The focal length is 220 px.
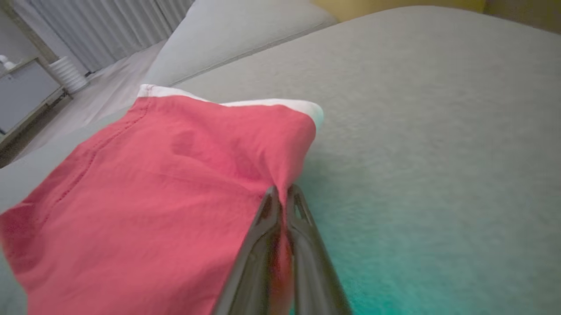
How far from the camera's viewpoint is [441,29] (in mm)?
229

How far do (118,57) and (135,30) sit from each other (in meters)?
0.49

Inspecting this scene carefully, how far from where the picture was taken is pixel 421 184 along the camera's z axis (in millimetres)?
121

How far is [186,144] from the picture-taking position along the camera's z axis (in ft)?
0.43

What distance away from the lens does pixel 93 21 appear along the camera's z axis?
8.897 feet

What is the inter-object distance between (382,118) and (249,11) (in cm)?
67.8

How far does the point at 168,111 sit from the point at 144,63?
2896 millimetres

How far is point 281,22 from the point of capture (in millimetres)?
513

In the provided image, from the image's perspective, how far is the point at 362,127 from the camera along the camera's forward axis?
0.16 m

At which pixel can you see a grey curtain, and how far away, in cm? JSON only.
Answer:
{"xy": [109, 26], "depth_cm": 278.5}

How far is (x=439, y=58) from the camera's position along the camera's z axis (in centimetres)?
19.0

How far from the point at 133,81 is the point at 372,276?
2537 mm

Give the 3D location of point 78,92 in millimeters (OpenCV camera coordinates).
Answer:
(-2392, -976, 2452)

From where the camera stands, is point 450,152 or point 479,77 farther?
point 479,77

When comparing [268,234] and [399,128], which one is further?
[399,128]

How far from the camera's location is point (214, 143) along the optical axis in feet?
0.41

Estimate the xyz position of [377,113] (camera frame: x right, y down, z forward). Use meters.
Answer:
(0.073, -0.047, 0.163)

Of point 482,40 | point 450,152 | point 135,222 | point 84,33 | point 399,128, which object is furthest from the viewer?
point 84,33
